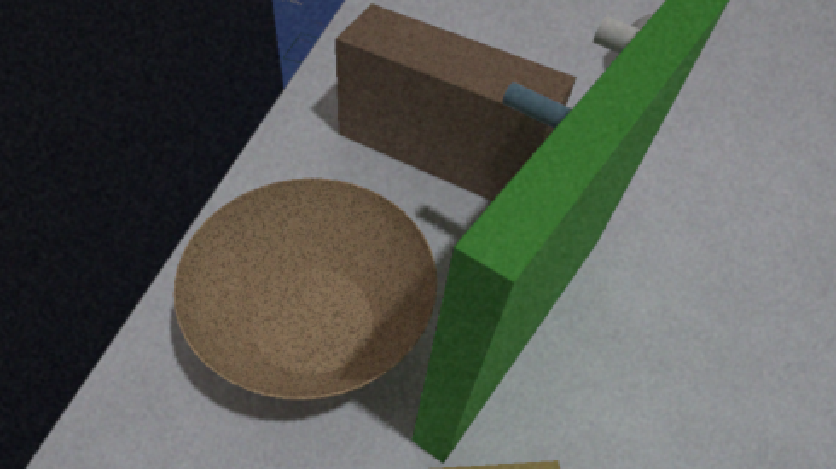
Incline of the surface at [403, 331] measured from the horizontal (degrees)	55
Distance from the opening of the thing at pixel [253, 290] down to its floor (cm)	5.2
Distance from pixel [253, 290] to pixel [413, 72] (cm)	18.3
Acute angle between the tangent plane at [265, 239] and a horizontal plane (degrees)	52
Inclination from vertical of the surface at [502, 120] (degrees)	0
